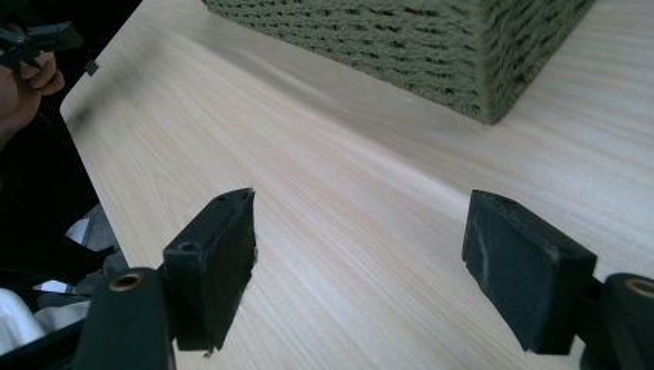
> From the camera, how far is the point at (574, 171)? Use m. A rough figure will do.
approximately 0.16 m
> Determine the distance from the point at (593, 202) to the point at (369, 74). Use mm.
approximately 159 mm
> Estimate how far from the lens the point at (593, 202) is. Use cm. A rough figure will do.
approximately 15 cm
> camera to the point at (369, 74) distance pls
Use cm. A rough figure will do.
approximately 25 cm
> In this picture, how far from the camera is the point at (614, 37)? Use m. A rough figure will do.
approximately 0.17 m
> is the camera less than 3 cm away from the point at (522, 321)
no
